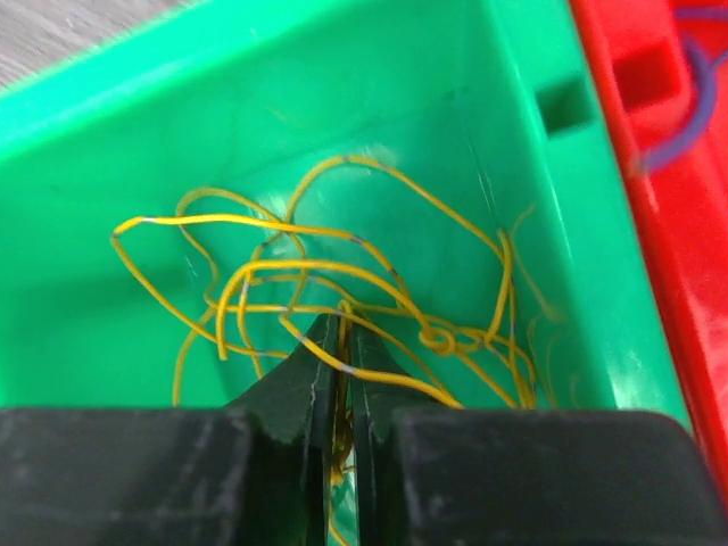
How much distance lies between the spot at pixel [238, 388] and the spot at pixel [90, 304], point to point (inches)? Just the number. 1.8
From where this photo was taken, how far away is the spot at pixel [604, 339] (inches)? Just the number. 2.7
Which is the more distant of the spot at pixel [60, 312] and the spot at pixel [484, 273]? spot at pixel [484, 273]
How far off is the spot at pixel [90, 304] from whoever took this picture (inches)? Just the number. 4.3
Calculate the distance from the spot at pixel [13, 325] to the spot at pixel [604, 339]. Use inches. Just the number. 4.1
